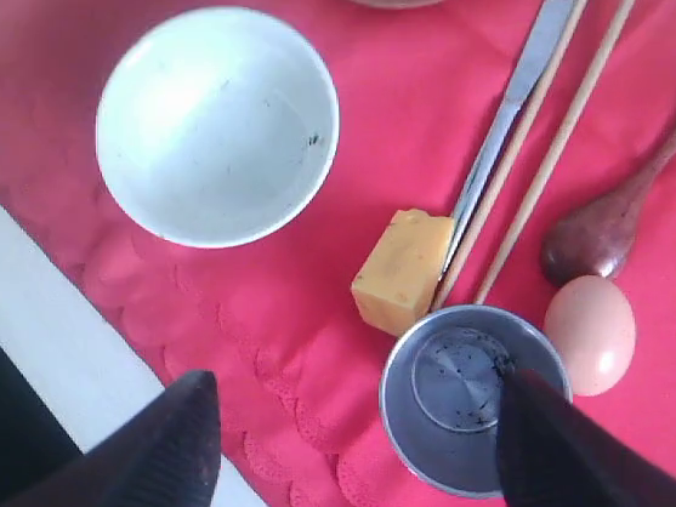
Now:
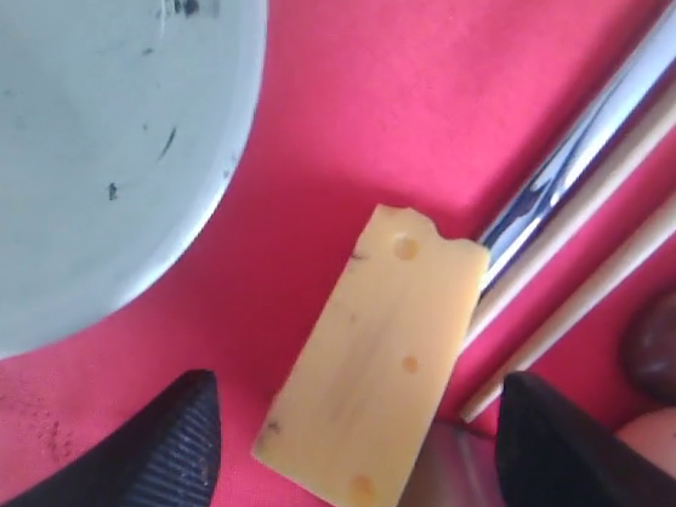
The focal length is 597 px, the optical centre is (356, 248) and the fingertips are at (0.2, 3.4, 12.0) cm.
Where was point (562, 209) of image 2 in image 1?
[484, 194]
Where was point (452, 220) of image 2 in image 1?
[435, 211]
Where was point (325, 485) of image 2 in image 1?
[384, 295]
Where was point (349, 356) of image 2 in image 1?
[392, 254]
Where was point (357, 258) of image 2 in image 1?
[391, 225]
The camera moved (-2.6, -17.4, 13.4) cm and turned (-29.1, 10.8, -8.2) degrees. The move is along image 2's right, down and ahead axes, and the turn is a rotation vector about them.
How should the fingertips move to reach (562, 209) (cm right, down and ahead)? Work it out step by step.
In image 1: (484, 194)
Lens distortion: small
Corrected for the turn = (484, 194) rotated by (29.1, -10.8, 8.2) degrees = (413, -136)
Disparity in y = -136 - 209 = -345 px
Pixels from centre = -136 - 248 = -384 px
Depth = (focal length · move down - pixels from centre · move ahead) / disparity = (597 · (-17.4) - (-384) · 13.4) / (-345) = (-10387.8 - (-5145.6)) / (-345) = -5242.2 / (-345) = 15.2 cm
Right of the camera = (x - centre x) · depth / focal length = (562 - 356) · 15.2 / 597 = 5.2 cm
Down from the camera = (y - centre y) · depth / focal length = (209 - 248) · 15.2 / 597 = -1.0 cm
From the fingertips = (right, down, depth) - fingertips = (5.2, -1.0, 15.2) - (0.2, 3.4, 12.0) = (5.0, -4.4, 3.2) cm
Between the fingers? no
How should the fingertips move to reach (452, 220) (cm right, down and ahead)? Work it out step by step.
In image 1: (435, 211)
Lens distortion: small
Corrected for the turn = (435, 211) rotated by (29.1, -10.8, 8.2) degrees = (354, -126)
Disparity in y = -126 - 220 = -346 px
Pixels from centre = -126 - 248 = -374 px
Depth = (focal length · move down - pixels from centre · move ahead) / disparity = (597 · (-17.4) - (-374) · 13.4) / (-346) = (-10387.8 - (-5011.6)) / (-346) = -5376.2 / (-346) = 15.5 cm
Right of the camera = (x - centre x) · depth / focal length = (452 - 356) · 15.5 / 597 = 2.5 cm
Down from the camera = (y - centre y) · depth / focal length = (220 - 248) · 15.5 / 597 = -0.7 cm
From the fingertips = (right, down, depth) - fingertips = (2.5, -0.7, 15.5) - (0.2, 3.4, 12.0) = (2.3, -4.1, 3.5) cm
Between the fingers? no
